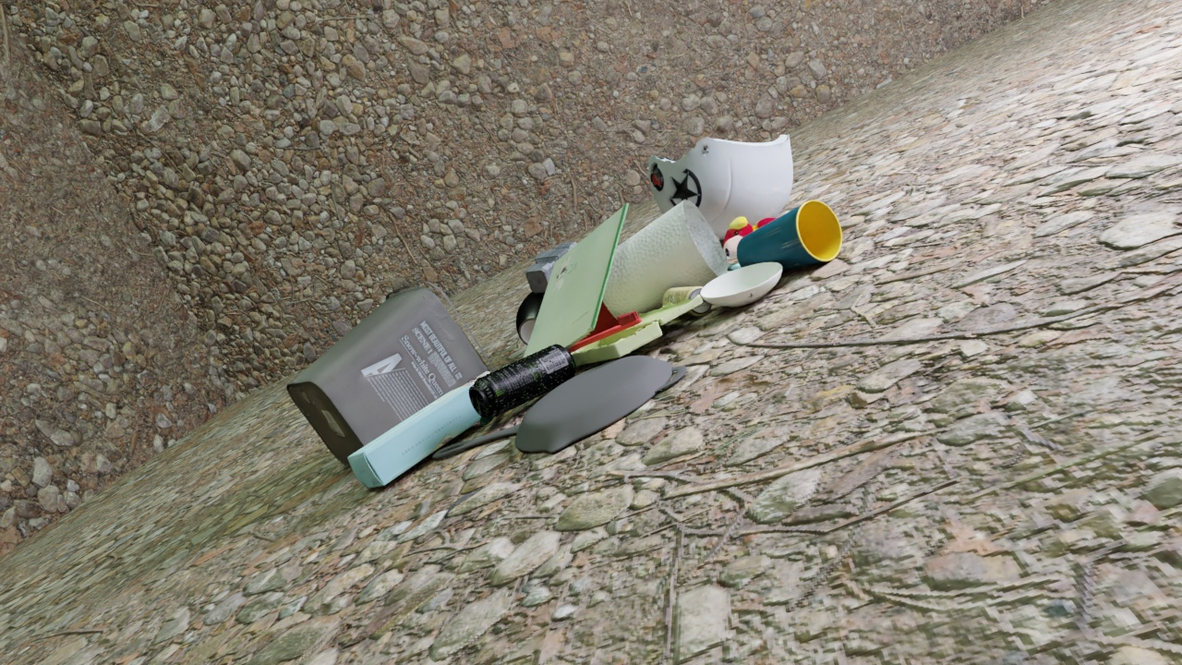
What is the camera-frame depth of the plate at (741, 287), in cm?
104.4
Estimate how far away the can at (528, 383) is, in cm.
106.2
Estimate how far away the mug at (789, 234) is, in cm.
107.8
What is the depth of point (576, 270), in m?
1.198
